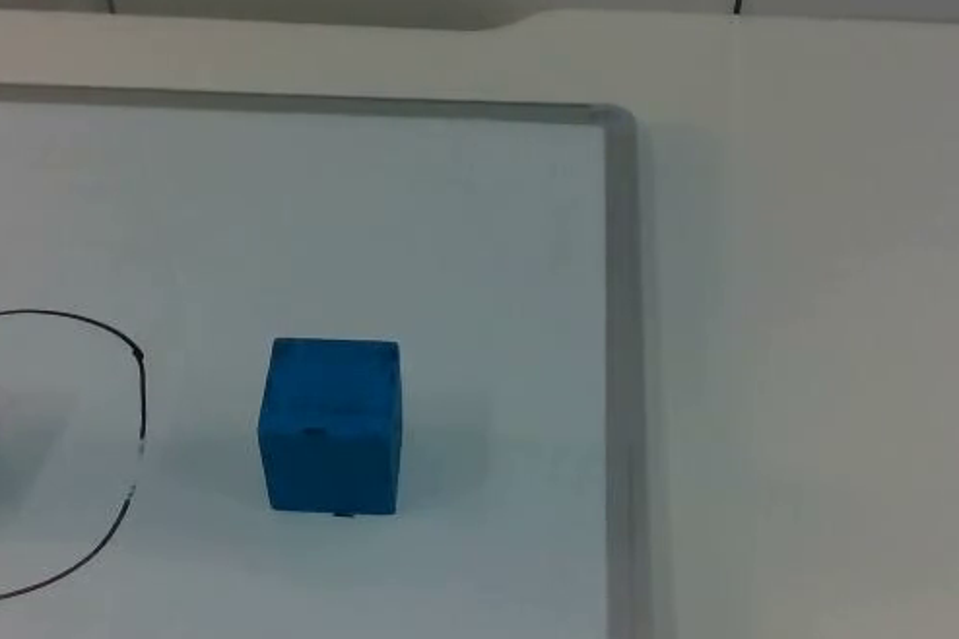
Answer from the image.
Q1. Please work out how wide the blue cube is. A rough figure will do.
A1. about 5 cm

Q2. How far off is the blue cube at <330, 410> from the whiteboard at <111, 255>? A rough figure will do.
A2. about 20 cm

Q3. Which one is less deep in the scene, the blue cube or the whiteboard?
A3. the blue cube

